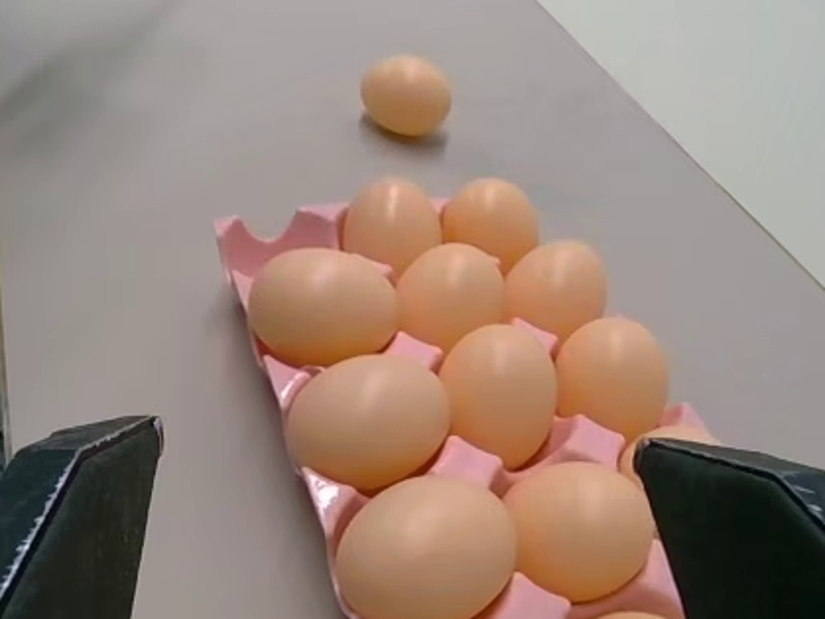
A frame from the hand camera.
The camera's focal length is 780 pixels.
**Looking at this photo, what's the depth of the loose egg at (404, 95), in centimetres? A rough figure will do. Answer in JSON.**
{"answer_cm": 39}

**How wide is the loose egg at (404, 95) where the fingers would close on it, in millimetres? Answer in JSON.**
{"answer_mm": 47}

